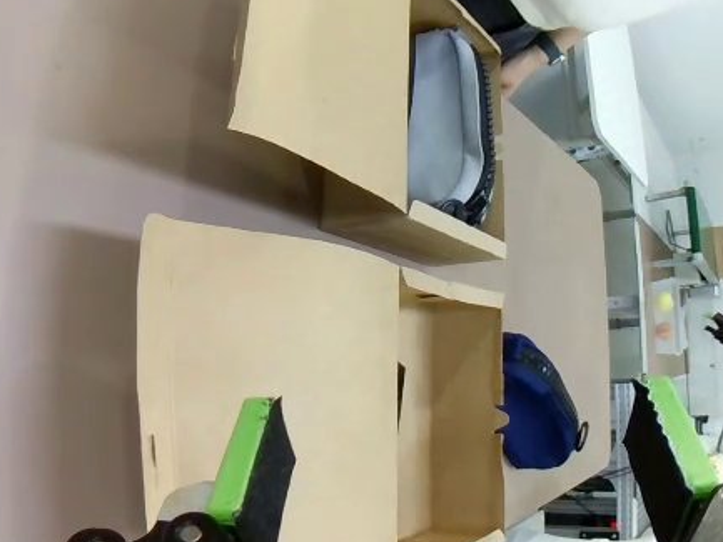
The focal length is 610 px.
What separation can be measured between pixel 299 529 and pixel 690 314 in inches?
117.68

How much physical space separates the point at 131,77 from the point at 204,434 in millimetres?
228

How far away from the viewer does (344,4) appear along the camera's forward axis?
0.386 m

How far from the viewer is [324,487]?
0.343m

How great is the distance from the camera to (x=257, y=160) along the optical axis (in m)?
0.446

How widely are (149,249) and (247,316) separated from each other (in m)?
0.067

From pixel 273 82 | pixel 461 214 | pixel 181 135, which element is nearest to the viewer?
pixel 273 82

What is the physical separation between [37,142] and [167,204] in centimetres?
9.8

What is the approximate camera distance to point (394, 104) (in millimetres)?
441

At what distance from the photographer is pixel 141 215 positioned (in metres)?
0.365

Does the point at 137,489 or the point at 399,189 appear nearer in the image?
the point at 137,489

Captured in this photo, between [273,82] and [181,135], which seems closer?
[273,82]

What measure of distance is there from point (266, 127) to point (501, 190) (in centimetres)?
35.8

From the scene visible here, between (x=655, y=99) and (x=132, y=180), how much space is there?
3102 mm

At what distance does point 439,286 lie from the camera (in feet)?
1.634

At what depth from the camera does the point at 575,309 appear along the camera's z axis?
3.243ft

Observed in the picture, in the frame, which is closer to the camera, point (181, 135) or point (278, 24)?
point (278, 24)

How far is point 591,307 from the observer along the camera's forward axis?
1.056m

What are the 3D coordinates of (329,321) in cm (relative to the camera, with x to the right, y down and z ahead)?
(-1.9, 3.0, 36.6)

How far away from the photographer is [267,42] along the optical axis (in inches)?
12.40

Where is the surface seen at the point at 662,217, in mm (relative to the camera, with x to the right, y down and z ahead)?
(1209, -212, 2229)

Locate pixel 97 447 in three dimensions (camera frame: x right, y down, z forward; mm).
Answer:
(-157, 104, 325)

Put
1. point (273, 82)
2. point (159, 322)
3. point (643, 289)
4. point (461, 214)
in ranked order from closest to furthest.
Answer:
point (159, 322)
point (273, 82)
point (461, 214)
point (643, 289)
